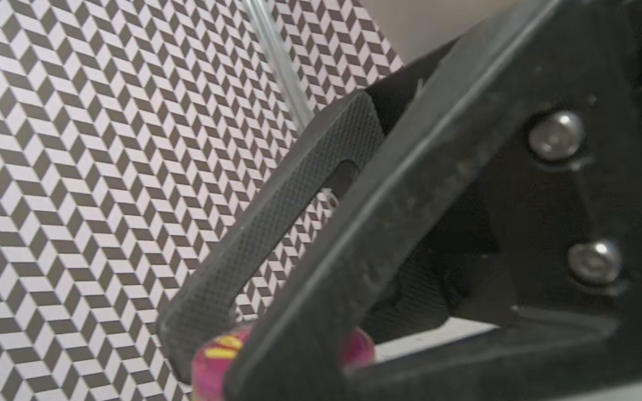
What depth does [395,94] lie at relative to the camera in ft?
0.38

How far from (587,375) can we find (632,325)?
11 mm

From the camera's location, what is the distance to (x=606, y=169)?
0.07m

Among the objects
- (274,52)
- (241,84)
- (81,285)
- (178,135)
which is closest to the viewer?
(81,285)

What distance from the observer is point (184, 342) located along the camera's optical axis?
0.290 ft

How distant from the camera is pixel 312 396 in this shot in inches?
2.39

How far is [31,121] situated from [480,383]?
1.842 feet

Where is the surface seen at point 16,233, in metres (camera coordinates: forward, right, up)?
(0.442, -0.355, -0.037)

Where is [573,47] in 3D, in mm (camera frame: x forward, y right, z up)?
(71, 39, 23)

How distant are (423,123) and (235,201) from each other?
66.4cm

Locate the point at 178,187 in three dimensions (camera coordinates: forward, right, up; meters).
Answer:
(0.624, -0.221, 0.018)

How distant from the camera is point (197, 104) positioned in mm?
673

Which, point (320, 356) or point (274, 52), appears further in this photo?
point (274, 52)

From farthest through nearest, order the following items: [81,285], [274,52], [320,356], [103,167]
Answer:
[274,52] > [103,167] > [81,285] > [320,356]

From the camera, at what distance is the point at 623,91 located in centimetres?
7.4

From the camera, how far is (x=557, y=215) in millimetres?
79

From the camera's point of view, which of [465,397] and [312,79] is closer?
[465,397]

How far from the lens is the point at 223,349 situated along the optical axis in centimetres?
7.1

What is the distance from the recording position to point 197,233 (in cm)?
64.1

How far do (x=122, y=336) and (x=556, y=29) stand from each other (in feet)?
1.90

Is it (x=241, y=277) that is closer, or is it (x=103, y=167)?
(x=241, y=277)

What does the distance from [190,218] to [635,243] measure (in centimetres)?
61.4
